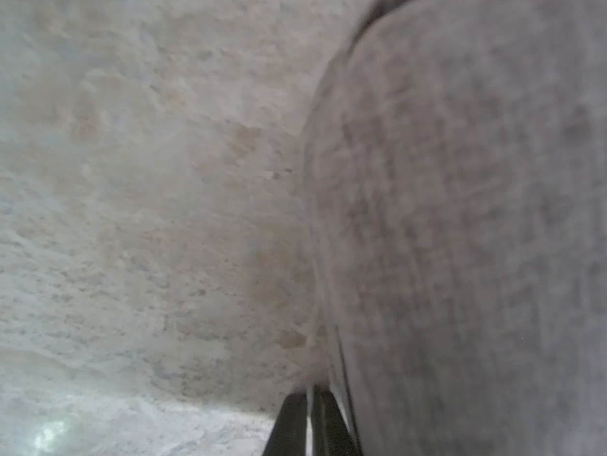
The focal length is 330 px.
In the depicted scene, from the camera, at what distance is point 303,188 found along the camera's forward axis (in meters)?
0.075

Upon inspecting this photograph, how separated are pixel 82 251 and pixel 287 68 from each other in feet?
0.200

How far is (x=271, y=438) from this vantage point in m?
0.074

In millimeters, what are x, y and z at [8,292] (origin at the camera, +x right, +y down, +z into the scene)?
(-71, 14, 81)

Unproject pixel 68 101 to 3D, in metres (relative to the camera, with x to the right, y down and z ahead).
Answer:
(-0.048, -0.024, 0.067)

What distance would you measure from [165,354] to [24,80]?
0.065m

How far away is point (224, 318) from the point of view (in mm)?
84

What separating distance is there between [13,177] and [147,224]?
29 millimetres

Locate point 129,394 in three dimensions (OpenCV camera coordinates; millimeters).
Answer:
(-48, 43, 92)

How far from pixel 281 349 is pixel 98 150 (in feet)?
0.203

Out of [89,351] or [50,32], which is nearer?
[50,32]

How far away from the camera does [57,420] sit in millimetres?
94

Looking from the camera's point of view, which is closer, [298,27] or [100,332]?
[298,27]

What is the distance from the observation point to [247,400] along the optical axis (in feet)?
0.307

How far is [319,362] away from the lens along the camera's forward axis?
9.0 centimetres

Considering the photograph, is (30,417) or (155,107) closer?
(155,107)

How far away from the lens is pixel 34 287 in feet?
0.264

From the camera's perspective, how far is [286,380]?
9.1cm

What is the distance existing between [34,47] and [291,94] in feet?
0.164

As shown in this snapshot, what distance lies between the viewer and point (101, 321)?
8.4cm

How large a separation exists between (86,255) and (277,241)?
44 millimetres
